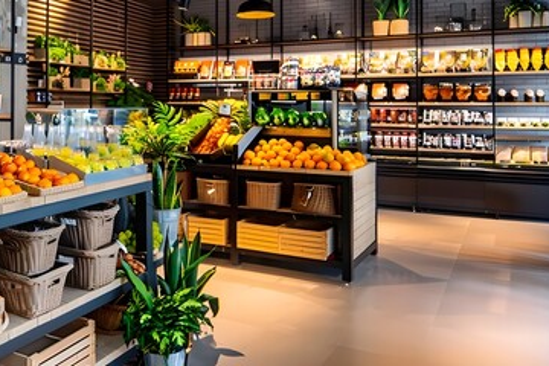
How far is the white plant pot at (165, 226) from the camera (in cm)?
410.5
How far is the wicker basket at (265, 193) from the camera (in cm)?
571.9
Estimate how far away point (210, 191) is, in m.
6.016
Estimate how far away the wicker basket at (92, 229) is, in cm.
294.9
